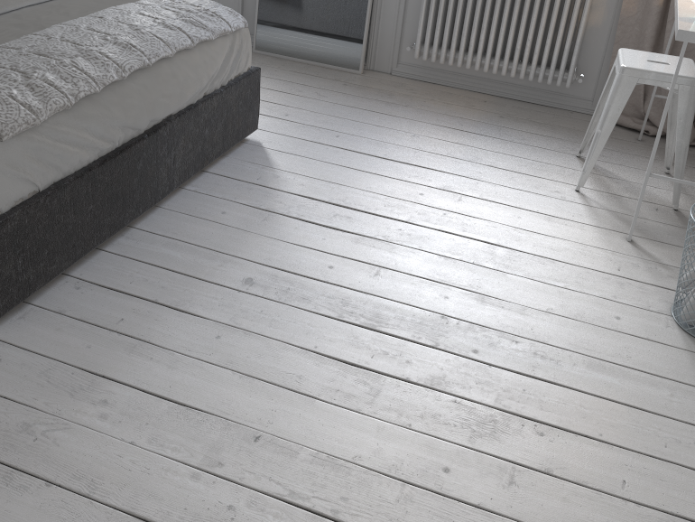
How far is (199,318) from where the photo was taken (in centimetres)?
231

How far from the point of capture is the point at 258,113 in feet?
11.3

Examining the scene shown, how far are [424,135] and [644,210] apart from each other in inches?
40.6

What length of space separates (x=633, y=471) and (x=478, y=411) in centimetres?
39

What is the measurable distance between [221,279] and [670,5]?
2.56m

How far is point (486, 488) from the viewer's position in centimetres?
187

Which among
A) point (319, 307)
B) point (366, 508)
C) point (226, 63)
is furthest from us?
point (226, 63)

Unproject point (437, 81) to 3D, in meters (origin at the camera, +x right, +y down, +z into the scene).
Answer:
(0.50, -0.99, 4.40)

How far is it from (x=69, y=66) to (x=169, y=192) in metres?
0.67

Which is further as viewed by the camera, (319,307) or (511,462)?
(319,307)

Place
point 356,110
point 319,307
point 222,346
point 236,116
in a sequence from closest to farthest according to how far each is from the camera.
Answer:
point 222,346 → point 319,307 → point 236,116 → point 356,110

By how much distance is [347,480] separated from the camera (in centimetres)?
184

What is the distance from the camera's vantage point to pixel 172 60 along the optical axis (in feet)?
8.86

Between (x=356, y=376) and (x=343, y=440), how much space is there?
25 cm

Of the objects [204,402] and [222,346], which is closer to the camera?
[204,402]

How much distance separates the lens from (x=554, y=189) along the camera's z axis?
3333 mm

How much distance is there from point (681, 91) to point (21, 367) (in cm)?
254

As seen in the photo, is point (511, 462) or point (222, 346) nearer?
point (511, 462)

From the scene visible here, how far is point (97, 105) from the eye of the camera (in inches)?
91.8

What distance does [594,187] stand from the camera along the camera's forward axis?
11.1 feet

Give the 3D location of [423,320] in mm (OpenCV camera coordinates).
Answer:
(229, 177, 2419)

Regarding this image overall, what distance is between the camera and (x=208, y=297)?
2.41 meters

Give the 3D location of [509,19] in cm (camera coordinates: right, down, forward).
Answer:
(84, -126, 413)
